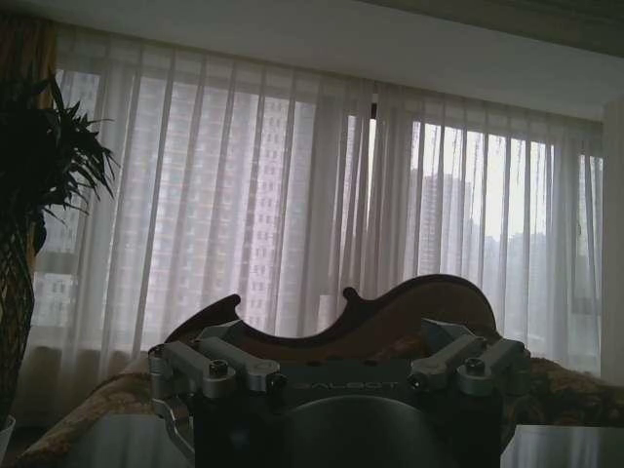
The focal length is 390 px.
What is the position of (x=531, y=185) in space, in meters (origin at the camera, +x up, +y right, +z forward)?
(0.384, 1.628, 2.852)

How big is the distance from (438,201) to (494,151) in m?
0.606

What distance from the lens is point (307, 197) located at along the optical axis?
2508mm

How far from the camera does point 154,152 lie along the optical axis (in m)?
2.348

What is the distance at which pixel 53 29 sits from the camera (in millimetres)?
2181

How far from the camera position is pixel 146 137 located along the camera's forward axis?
2347 mm

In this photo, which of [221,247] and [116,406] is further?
[221,247]

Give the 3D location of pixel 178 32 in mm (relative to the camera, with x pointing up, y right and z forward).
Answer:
(1148, -758, 2141)

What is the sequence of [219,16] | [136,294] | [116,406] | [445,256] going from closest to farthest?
[116,406] → [219,16] → [136,294] → [445,256]

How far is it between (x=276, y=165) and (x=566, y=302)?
2.354 metres

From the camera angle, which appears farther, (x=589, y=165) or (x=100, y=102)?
(x=589, y=165)

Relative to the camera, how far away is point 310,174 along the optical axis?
252.3 cm

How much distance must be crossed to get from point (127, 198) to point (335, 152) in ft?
4.399

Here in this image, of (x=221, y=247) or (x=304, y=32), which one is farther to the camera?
(x=221, y=247)

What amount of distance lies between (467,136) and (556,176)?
78.0 cm

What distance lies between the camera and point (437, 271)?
8.618 ft

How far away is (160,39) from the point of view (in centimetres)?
224.9

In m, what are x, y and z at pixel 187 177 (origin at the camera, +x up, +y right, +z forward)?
(0.366, -0.780, 2.368)

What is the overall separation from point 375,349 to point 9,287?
157.1 cm

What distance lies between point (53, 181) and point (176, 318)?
105.2 cm

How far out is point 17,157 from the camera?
144.8 cm

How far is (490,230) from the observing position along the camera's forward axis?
275.9cm

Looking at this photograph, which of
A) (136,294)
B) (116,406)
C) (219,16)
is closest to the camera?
(116,406)
